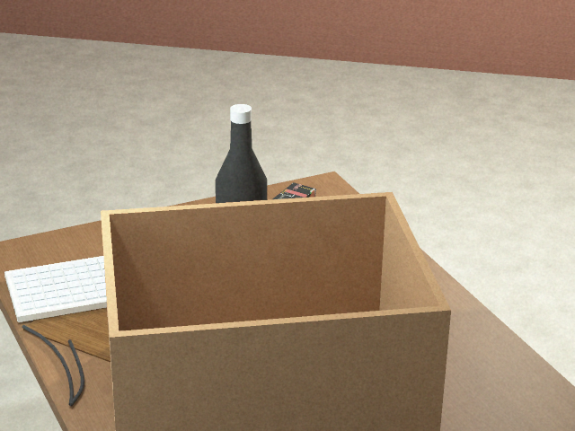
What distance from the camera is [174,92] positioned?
4119 mm

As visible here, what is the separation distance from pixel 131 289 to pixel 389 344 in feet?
1.373

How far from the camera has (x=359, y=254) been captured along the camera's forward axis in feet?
5.844

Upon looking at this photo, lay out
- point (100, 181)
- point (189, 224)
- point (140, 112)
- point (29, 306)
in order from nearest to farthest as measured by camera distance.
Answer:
point (189, 224)
point (29, 306)
point (100, 181)
point (140, 112)

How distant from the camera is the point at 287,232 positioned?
1.744m

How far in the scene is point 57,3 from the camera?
4.472 meters

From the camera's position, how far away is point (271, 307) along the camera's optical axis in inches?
70.88

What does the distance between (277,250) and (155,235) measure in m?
0.170

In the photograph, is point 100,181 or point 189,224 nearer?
point 189,224

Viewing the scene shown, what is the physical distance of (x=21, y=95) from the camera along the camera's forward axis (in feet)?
13.394

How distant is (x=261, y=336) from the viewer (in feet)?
4.819

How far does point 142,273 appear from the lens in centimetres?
173.9

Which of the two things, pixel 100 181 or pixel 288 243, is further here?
pixel 100 181

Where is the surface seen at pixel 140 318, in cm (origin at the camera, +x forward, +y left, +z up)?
(177.3, 20.6, -14.4)

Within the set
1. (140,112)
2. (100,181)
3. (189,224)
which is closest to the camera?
(189,224)

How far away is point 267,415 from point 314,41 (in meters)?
2.962

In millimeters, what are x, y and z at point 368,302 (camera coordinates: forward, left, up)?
(1823, -117, -125)

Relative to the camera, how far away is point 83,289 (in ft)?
6.249

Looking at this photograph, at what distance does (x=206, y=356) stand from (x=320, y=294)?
1.197 feet

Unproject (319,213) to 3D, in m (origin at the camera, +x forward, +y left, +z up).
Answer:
(1.738, -0.044, 0.003)

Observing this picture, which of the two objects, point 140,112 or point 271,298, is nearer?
point 271,298

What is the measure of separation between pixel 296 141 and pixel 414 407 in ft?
7.569

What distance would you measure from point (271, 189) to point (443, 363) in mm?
767
